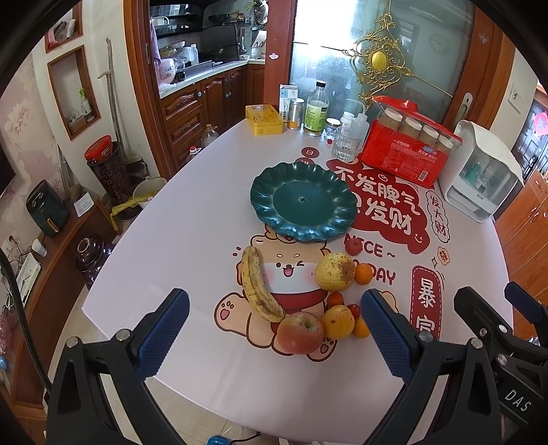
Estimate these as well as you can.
the green plate at (301, 200) real width - 240mm.
range to the small orange at (364, 271) - 348mm.
